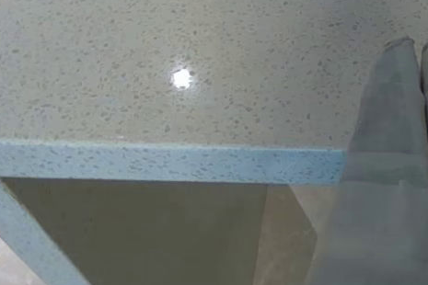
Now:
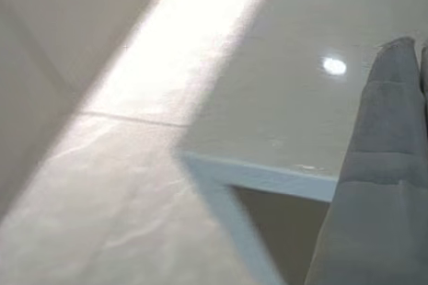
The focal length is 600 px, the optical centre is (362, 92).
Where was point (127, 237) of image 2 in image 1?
out of view
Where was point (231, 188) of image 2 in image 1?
[4, 184]
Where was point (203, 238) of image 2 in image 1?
[30, 282]
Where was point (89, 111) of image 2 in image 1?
out of view
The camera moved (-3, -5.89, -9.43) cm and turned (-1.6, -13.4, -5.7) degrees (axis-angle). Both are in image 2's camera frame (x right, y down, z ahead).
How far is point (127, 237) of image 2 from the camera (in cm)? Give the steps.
In image 1: out of view, so can't triangulate
Depth ≈ 154.8 cm
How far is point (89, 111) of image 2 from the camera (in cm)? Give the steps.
In image 1: out of view, so can't triangulate
Depth ≈ 185.5 cm
